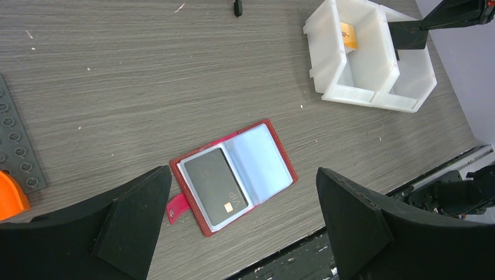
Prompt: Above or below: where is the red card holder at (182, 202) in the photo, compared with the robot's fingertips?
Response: below

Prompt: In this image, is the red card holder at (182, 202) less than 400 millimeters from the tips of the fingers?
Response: yes

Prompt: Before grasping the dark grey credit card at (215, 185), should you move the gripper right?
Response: no

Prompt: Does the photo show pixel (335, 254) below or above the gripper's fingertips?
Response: below

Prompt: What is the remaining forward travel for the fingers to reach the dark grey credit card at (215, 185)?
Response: 80 millimeters

